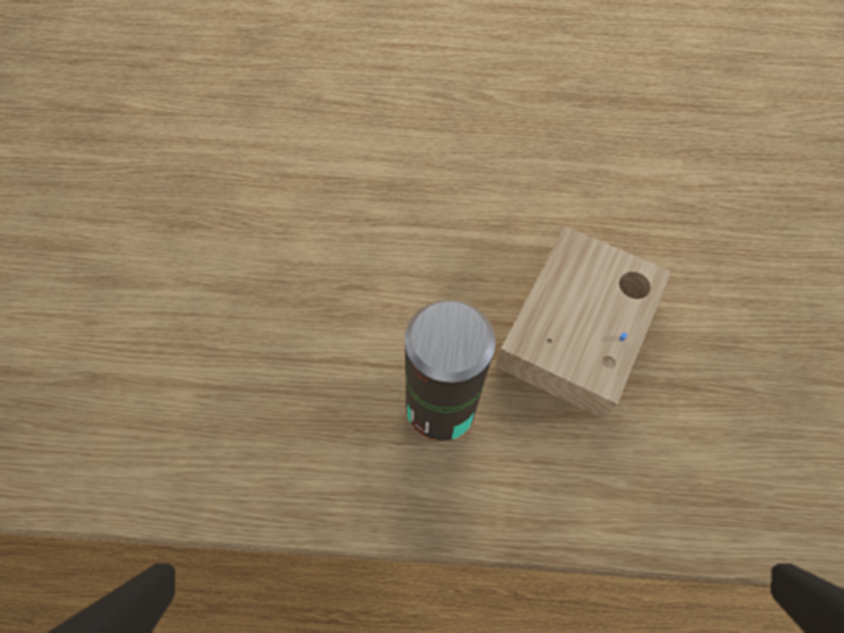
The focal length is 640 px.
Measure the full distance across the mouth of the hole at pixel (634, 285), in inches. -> 1.0 in.
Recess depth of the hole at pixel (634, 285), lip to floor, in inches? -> 1.0 in.
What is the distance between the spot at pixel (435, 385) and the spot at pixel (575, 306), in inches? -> 6.7 in.
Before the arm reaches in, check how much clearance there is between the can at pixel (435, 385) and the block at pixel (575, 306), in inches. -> 1.2 in.
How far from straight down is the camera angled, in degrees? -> 26°.
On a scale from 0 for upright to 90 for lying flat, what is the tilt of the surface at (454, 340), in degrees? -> 90°.
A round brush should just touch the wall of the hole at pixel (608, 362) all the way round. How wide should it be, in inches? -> 0.4 in.
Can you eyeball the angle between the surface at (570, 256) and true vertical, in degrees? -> 90°.
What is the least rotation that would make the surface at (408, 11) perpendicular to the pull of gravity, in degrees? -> 0°.
